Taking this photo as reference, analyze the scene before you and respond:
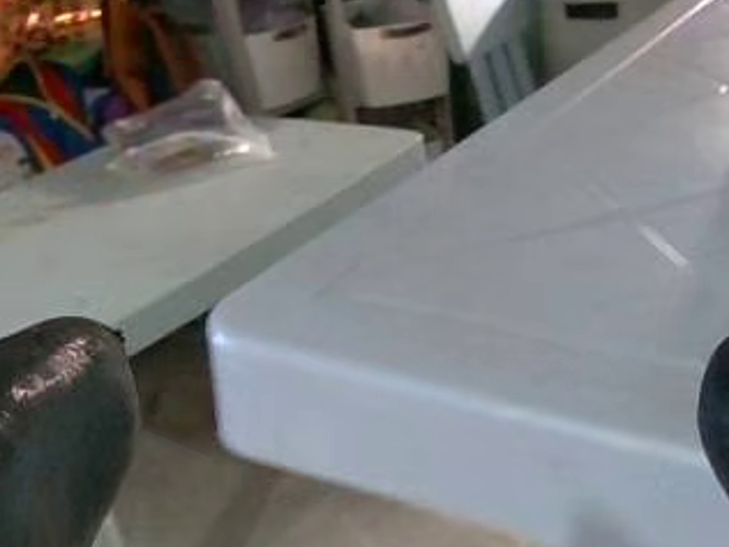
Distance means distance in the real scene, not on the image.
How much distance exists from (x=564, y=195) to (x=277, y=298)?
0.392 feet

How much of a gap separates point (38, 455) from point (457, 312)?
19.8cm

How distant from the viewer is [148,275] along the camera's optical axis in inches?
38.22

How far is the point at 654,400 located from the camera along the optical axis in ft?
0.710

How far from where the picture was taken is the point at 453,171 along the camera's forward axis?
381mm

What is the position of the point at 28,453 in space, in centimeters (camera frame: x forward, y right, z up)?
(7.5, -2.7, -1.4)

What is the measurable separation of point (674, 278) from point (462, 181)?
11.6 cm

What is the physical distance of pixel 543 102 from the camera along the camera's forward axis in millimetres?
465

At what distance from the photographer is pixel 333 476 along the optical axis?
0.249 m

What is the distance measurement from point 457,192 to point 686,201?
8.2cm

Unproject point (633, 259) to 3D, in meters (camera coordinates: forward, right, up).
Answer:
(0.286, 0.082, 0.004)

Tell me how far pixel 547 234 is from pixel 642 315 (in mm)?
64

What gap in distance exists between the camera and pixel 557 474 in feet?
0.704

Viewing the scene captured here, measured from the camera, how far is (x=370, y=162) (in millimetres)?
1228

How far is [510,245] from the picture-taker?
305 mm

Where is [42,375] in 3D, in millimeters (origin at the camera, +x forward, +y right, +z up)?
(80, -27, -9)

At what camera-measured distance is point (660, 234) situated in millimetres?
302
